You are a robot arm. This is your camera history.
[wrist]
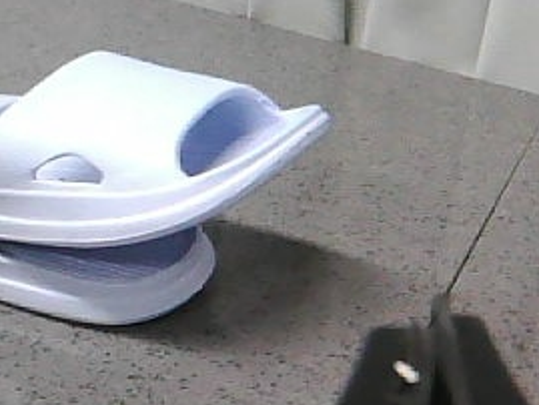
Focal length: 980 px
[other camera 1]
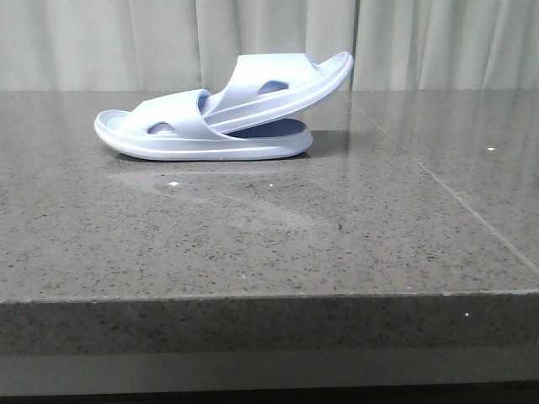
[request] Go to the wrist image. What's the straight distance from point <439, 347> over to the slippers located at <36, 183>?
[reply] ~339 mm.
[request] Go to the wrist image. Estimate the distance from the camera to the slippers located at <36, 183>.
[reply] ~424 mm.
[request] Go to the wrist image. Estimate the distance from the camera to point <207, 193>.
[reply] ~399 mm.
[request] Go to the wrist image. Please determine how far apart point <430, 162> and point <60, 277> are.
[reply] ~265 mm.
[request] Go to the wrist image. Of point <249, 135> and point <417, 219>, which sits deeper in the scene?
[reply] Point <417, 219>.
